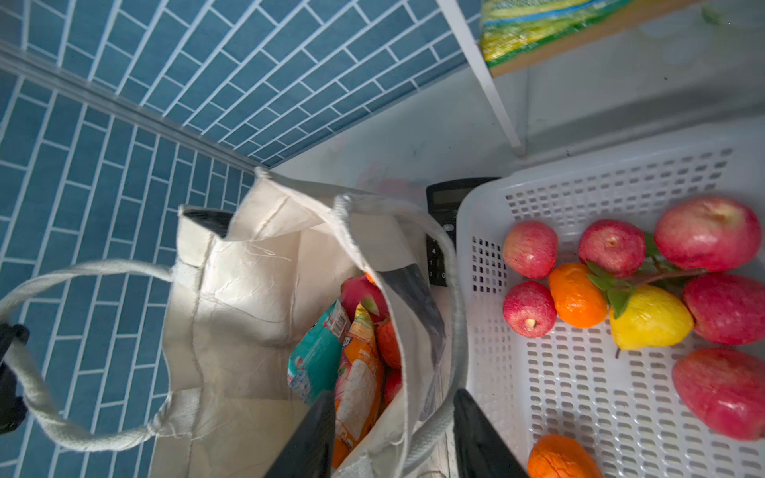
[request] Is 130 mm more than the distance from the fingertips to the white basket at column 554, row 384?
[reply] No
[request] Straight-line distance, gripper fingertips to the orange at column 580, row 301? A rough figure will do.
[reply] I'd put it at 251 mm.
[request] Report the depth value at the teal packet. A rough figure will do.
[reply] Somewhere near 310 mm.
[request] You're trying to reach the teal packet. Move left or right?
[reply] I'm going with left.
[request] How far away along the pointing direction is the black calculator from the gripper fingertips? A rough figure will do.
[reply] The black calculator is 334 mm ahead.
[request] I need to center on the grocery bag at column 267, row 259. Shift left or right?
[reply] From what I can see, left.
[request] find the forward offset of the grocery bag from the fingertips along the gripper's axis
A rough figure will do.
[reply] 242 mm in the pointing direction.
